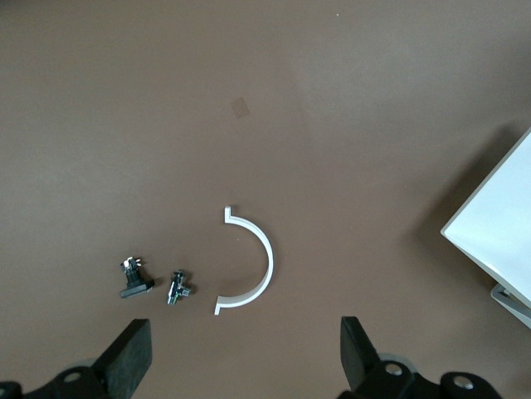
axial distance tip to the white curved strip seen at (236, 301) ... 40.0 cm
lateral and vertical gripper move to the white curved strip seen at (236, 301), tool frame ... left 4.6 cm / down 14.9 cm
